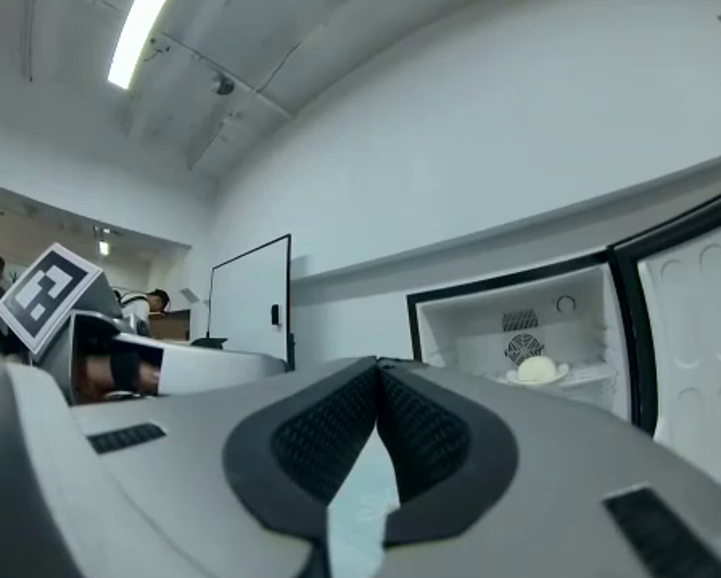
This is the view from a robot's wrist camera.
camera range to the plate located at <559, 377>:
0.36m
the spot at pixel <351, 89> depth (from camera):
1.37m
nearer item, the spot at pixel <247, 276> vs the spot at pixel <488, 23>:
The spot at pixel <488, 23>
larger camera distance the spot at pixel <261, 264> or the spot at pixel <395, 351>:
The spot at pixel <261, 264>
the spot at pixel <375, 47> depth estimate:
1.21m
